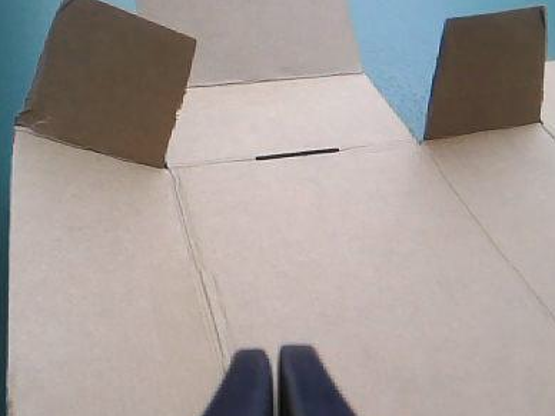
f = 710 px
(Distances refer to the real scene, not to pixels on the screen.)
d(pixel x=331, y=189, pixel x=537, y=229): 12.9 centimetres.
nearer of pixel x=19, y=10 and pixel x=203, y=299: Pixel x=203, y=299.
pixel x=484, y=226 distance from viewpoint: 43.8 centimetres.
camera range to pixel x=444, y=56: 50.2 centimetres.
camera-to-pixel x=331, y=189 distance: 46.0 centimetres.
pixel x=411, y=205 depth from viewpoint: 45.2 centimetres.
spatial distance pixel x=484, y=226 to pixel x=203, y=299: 18.1 centimetres.
